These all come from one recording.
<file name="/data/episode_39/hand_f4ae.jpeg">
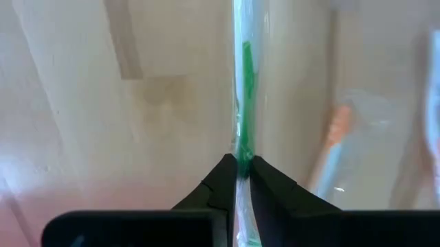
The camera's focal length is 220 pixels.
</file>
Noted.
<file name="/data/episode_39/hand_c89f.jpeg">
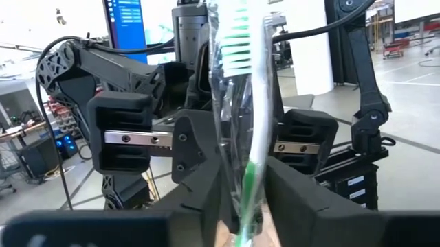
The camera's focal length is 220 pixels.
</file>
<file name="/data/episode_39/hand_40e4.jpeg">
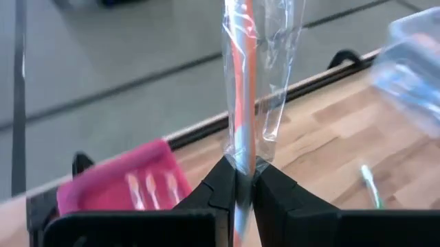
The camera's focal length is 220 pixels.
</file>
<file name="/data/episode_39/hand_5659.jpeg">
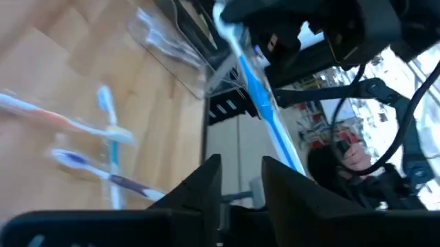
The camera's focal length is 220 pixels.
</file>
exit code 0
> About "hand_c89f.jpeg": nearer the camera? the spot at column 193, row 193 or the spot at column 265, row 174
spot at column 193, row 193
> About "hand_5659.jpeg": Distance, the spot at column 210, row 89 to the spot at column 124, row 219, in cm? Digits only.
54.9
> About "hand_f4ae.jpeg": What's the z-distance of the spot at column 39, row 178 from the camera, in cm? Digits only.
14.1
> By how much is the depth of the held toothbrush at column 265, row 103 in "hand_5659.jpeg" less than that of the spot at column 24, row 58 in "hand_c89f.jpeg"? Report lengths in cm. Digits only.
430.2
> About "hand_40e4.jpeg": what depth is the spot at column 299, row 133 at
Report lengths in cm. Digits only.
48.7
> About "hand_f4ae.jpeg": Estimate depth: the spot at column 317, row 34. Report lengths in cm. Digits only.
11.9
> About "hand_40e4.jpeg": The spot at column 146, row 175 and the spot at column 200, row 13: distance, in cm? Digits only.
225.5
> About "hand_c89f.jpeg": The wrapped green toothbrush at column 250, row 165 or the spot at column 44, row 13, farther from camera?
spot at column 44, row 13
